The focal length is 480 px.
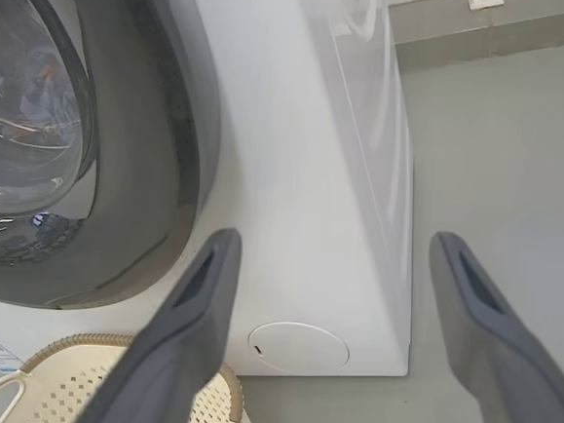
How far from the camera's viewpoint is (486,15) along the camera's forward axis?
886 mm

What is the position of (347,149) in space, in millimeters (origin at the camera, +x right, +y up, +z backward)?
(46, 43, -325)

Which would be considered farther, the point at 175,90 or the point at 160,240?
the point at 160,240

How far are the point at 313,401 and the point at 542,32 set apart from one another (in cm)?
77.7

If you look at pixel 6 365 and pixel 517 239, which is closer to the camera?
pixel 517 239

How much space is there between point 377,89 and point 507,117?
1.426 ft

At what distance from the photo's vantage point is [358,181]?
13.73 inches

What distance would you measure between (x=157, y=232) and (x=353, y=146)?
155 mm

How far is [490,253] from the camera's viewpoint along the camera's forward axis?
0.593m

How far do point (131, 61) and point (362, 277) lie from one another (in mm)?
252

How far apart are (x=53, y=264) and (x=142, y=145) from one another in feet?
0.604

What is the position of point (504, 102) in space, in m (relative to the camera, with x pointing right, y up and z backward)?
(0.399, 0.193, -0.798)

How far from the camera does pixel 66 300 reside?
449 mm

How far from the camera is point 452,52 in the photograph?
0.903m

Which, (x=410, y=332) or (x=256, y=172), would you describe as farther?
(x=410, y=332)

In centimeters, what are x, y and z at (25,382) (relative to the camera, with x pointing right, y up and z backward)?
(-27.4, -18.3, -54.1)

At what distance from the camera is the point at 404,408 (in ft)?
1.631

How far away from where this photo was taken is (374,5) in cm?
48.2

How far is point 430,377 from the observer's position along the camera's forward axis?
0.510 metres

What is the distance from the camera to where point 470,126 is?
2.562ft

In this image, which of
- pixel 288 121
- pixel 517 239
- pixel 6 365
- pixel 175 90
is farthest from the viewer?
pixel 6 365

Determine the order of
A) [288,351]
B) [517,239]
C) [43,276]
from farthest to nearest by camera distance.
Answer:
1. [517,239]
2. [288,351]
3. [43,276]

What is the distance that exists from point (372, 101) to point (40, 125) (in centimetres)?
31.8
